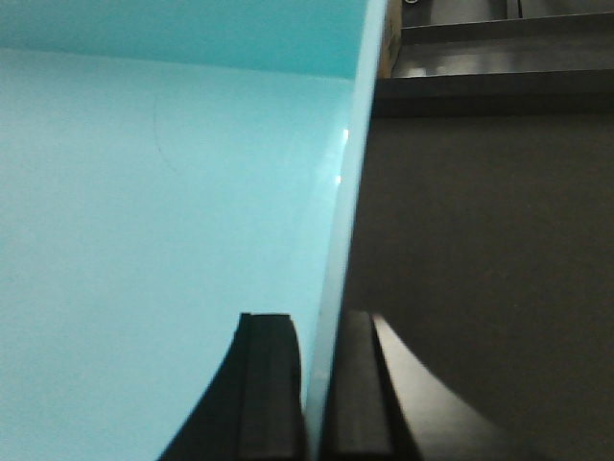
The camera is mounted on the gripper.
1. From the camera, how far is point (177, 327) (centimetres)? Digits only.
20.2
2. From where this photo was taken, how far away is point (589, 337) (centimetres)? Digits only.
50.6
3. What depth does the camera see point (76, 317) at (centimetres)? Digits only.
21.1
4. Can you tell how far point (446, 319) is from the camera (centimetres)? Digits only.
55.7
